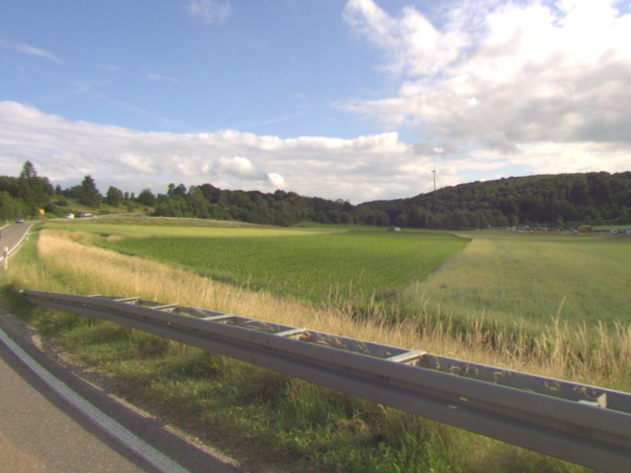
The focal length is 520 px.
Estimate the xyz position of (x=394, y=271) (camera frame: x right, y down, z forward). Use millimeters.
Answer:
(8009, 3373, 51904)

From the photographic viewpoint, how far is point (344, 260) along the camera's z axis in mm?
67024

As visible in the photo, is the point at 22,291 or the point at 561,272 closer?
the point at 22,291

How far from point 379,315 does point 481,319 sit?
4532 millimetres

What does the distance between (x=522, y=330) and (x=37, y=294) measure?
16202mm

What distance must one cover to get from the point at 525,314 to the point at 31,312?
69.3 ft

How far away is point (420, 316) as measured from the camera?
22275mm

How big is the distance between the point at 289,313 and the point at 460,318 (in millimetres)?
7309

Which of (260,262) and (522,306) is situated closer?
(522,306)

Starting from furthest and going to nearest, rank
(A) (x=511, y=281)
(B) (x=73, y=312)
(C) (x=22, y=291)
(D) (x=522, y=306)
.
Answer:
(A) (x=511, y=281) → (D) (x=522, y=306) → (C) (x=22, y=291) → (B) (x=73, y=312)

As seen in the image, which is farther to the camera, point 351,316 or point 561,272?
point 561,272

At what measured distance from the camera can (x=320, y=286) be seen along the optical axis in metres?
37.0

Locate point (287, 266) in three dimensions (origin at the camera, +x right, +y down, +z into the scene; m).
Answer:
(-2.69, 2.94, 53.19)

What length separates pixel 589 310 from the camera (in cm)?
2801

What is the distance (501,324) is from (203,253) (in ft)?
176

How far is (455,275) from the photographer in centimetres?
4088

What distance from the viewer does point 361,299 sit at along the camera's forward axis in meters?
30.3

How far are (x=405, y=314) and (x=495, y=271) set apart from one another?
28056 millimetres

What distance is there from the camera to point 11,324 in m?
10.8

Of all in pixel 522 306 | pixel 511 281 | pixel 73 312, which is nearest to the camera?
pixel 73 312

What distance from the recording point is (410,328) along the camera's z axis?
21.9m

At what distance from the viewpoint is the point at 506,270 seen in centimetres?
4867

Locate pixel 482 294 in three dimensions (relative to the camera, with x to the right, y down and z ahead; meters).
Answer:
(10.15, 3.40, 30.61)
